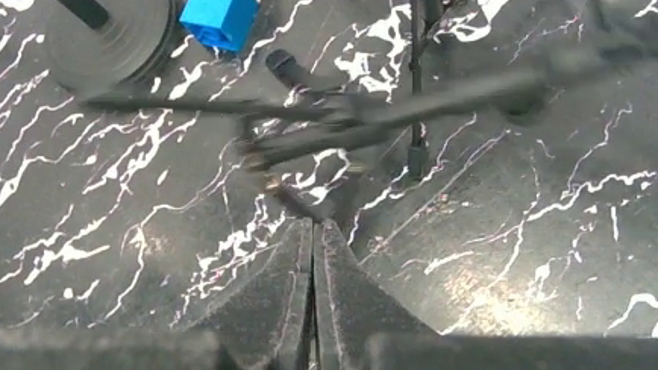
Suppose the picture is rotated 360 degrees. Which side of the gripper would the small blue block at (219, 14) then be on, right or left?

left

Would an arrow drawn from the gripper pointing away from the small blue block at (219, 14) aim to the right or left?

right

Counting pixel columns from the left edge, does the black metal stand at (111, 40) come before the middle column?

yes

